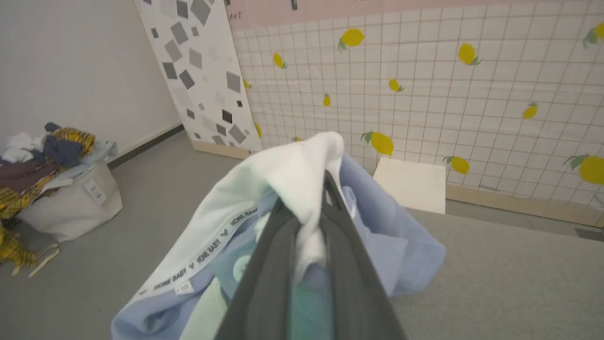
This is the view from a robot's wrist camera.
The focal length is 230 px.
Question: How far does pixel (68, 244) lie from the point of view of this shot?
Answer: That's 0.873 m.

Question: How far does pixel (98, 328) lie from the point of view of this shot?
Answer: That's 0.605 m.

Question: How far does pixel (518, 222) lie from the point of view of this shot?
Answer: That's 0.674 m.

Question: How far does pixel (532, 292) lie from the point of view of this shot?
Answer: That's 0.223 m.

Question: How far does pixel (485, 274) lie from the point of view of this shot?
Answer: That's 0.248 m.

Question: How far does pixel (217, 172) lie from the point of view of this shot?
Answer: That's 1.149 m.

